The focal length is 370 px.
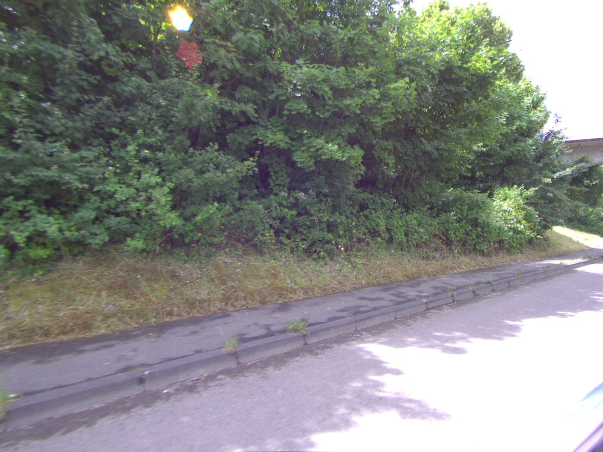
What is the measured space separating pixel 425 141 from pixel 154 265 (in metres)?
8.61

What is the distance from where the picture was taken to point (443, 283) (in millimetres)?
8435

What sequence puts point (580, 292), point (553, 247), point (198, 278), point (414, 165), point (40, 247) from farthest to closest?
1. point (553, 247)
2. point (414, 165)
3. point (580, 292)
4. point (198, 278)
5. point (40, 247)

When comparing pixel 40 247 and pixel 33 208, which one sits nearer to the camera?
pixel 33 208

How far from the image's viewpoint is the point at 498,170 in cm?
1730

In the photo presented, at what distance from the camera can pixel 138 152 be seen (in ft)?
19.8

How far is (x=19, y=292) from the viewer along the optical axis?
448 centimetres

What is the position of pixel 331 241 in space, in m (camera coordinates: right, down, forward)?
(0.71, 0.36, 8.91)

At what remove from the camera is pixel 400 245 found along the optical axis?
10.6 meters

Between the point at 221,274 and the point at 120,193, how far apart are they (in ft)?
6.83

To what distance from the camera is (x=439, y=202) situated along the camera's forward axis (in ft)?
41.8

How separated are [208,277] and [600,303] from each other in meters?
7.39

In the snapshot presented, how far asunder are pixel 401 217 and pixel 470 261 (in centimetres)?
271

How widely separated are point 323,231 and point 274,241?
1148 mm

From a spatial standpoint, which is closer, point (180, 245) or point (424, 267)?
point (180, 245)

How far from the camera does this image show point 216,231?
7.14 m

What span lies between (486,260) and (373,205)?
4.71 m

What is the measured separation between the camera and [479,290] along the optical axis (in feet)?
26.9

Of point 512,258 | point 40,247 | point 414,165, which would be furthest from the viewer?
point 512,258

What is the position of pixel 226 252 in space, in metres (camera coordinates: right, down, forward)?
(-1.43, 0.49, 7.05)

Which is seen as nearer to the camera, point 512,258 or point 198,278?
point 198,278

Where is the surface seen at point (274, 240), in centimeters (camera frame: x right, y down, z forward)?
(-56, 28, 767)

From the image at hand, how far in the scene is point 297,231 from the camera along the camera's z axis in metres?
8.49
